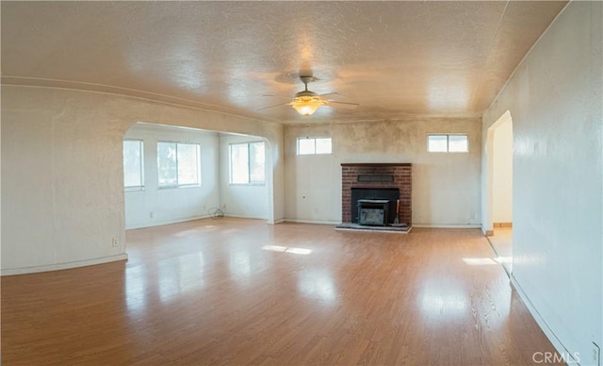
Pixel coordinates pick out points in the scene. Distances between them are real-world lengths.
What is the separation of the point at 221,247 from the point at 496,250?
177 inches

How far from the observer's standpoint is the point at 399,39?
3166 mm

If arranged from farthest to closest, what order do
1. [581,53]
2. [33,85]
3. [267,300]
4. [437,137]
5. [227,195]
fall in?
[227,195]
[437,137]
[33,85]
[267,300]
[581,53]

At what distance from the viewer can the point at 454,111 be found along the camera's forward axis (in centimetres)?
737

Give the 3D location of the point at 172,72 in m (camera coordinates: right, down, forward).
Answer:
(-1.42, -1.22, 4.15)

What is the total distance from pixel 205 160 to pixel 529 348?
9036mm

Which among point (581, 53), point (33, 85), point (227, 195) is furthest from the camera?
point (227, 195)

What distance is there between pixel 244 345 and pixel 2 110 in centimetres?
435

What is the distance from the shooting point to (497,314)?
3402 millimetres

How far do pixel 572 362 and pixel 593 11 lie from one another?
2133 millimetres

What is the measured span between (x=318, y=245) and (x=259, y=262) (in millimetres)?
1475

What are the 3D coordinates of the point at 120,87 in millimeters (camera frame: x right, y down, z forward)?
(-2362, -1245, 4906)

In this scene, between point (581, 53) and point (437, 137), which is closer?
point (581, 53)

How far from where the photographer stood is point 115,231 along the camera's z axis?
5566mm

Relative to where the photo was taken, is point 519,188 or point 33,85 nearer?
point 519,188

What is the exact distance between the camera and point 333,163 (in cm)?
906

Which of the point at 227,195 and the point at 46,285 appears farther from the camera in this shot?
the point at 227,195

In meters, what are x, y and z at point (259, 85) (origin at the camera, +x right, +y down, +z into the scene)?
(-0.54, -1.26, 4.87)

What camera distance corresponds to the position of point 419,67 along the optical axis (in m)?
4.07

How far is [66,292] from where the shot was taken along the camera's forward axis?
4.16 m

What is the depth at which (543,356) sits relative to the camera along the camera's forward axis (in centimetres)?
263

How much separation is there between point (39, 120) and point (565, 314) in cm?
597

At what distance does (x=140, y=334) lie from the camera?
3082mm
